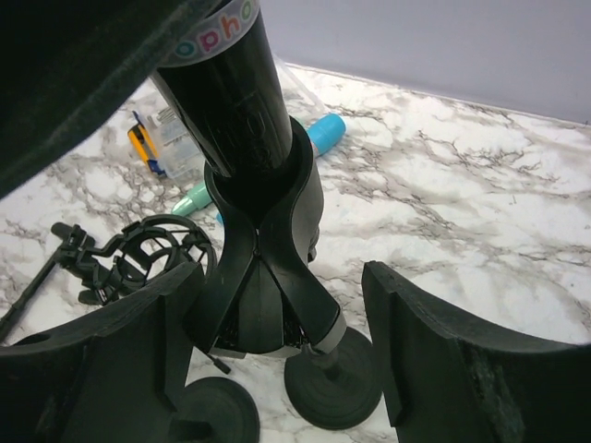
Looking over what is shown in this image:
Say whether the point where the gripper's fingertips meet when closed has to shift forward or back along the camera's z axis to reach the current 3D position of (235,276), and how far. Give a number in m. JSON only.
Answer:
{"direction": "back", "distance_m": 0.023}

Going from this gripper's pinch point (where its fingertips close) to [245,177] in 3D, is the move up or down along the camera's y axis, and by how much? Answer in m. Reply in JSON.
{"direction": "up", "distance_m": 0.036}

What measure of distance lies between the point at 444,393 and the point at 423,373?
1.2 centimetres

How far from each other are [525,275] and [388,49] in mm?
391

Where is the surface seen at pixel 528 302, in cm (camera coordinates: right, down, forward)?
(26.5, 9.1, 41.3)

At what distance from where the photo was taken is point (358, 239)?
48.3 cm

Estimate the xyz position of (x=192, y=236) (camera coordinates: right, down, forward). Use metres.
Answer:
(-0.086, 0.011, 0.295)

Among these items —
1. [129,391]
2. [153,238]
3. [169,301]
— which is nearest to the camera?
[129,391]

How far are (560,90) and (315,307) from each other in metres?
0.57

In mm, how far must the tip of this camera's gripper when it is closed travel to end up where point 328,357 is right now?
291

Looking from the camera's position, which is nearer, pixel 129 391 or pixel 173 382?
pixel 129 391

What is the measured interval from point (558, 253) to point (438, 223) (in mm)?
142

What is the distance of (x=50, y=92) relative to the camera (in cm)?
4.3

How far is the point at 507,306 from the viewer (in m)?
0.41

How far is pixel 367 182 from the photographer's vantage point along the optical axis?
0.53m

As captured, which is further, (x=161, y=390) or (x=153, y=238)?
(x=153, y=238)

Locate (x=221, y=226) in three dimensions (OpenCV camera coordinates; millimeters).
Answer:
(-111, 4, 525)

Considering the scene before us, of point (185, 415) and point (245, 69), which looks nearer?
point (245, 69)

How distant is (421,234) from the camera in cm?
47.3

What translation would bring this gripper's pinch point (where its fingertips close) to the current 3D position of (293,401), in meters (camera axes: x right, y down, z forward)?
(0.001, 0.173, 0.242)

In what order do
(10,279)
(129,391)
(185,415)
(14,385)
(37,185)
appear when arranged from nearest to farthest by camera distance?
(14,385) < (129,391) < (185,415) < (10,279) < (37,185)

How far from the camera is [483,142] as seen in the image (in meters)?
0.53

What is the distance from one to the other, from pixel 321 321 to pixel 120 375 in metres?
0.06

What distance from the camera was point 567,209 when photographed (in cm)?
46.1

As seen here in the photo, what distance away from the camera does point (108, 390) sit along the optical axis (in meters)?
0.08

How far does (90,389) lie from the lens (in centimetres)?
7.1

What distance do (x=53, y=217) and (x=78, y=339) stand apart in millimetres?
618
